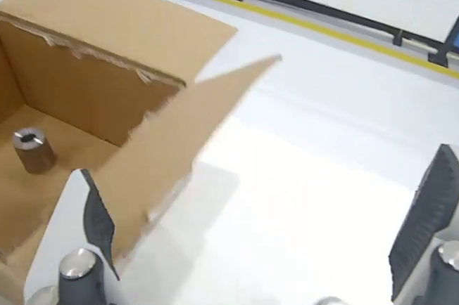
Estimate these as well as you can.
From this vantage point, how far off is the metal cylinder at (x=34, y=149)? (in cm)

41.0

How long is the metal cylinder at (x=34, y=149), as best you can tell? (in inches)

2.4

